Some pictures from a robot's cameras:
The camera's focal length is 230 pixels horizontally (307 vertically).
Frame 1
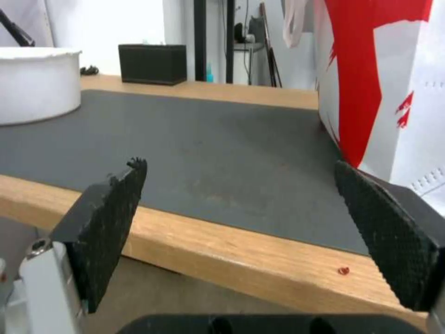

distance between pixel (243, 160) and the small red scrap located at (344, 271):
171mm.
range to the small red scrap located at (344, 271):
181mm.
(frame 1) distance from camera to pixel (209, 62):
1218mm.
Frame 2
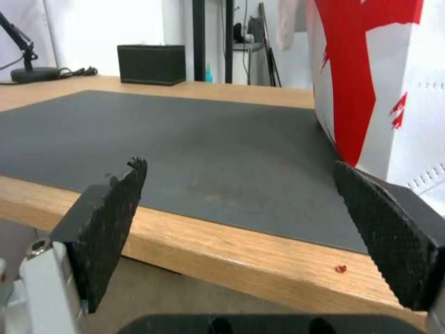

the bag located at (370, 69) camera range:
217mm.
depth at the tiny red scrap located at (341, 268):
186mm.
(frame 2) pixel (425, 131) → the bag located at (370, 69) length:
62mm.
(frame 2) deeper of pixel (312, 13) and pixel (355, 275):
Pixel (312, 13).
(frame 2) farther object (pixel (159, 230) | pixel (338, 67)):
Pixel (338, 67).
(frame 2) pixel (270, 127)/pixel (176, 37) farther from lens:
Pixel (176, 37).
